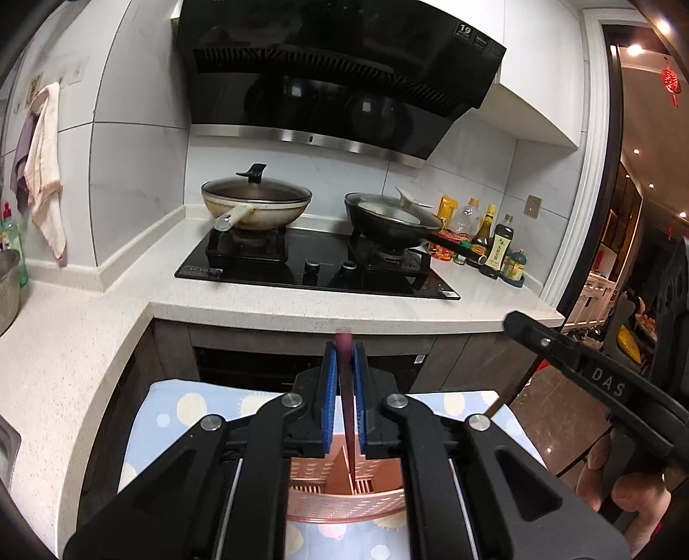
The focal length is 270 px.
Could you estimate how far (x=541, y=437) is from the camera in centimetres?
113.6

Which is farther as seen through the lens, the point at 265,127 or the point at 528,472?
the point at 265,127

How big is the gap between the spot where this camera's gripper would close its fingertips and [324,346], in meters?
0.457

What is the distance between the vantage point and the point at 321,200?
998mm

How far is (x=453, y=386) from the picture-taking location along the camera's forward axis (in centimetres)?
78.2

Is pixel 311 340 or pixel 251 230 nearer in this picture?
pixel 311 340

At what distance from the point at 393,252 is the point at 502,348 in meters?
0.495

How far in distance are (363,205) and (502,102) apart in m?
0.640

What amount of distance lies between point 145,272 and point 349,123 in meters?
0.762

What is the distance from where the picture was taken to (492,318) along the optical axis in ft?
2.165

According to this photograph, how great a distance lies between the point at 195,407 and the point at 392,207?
2.483 ft

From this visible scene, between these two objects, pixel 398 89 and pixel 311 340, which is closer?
pixel 311 340

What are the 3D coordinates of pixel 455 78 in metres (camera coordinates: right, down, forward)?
(0.310, -0.563, 0.533)

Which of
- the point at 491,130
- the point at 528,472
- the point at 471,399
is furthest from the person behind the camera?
the point at 491,130

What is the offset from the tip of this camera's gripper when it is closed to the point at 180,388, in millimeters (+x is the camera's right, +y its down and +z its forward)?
(-258, 136, 201)

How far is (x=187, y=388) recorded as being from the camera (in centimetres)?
33.5

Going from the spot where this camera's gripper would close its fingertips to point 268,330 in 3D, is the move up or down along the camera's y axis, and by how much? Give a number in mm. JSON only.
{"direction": "down", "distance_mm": 69}

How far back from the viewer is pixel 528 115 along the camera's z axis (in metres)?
0.638

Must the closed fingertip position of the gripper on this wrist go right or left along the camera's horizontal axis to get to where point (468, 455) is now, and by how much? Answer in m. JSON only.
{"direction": "right", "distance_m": 0.033}

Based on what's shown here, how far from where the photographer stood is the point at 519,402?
1344 mm

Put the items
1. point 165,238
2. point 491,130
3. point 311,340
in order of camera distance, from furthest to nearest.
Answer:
point 491,130, point 165,238, point 311,340

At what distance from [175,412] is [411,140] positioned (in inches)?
39.93

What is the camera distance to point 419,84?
594mm

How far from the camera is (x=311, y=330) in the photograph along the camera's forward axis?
20.86 inches

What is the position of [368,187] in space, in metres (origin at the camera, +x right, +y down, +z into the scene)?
(0.094, -0.369, 1.006)

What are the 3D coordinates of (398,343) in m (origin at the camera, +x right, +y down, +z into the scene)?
(0.129, 0.154, 0.618)

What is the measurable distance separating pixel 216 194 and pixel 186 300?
27.9cm
